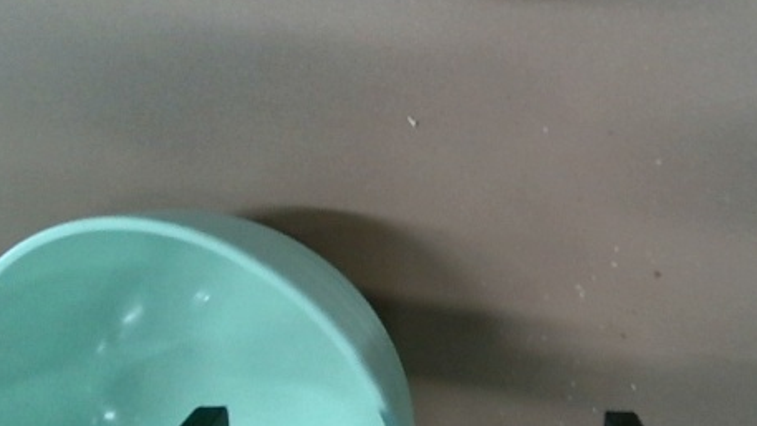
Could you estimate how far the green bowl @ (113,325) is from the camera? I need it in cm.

21.5 centimeters

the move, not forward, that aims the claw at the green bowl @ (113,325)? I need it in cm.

left: 10.8 centimeters, then up: 0.8 centimeters

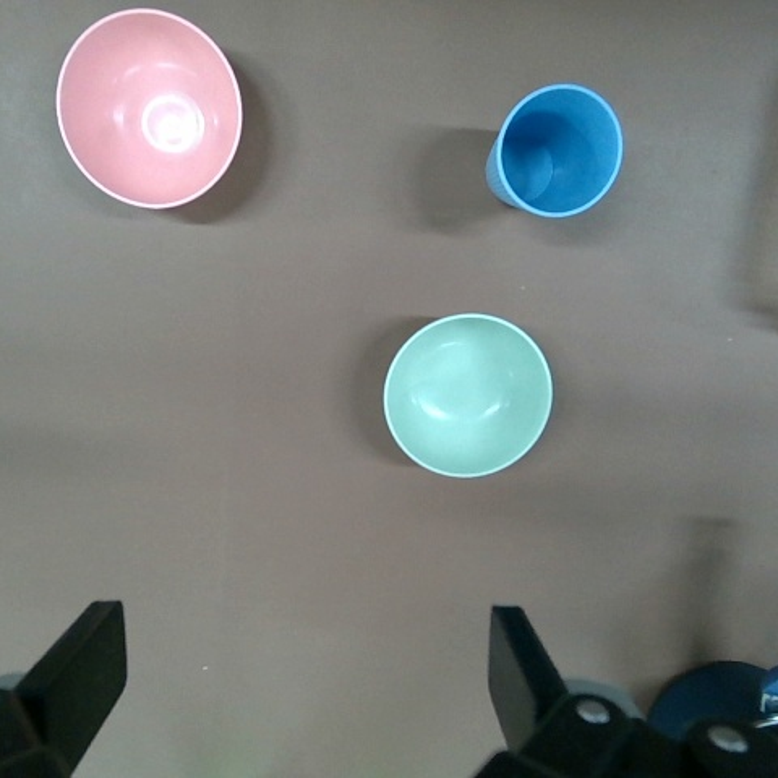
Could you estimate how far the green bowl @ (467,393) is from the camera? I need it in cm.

55.0 centimeters

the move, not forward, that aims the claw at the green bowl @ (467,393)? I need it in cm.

right: 11.4 centimeters, then up: 1.3 centimeters

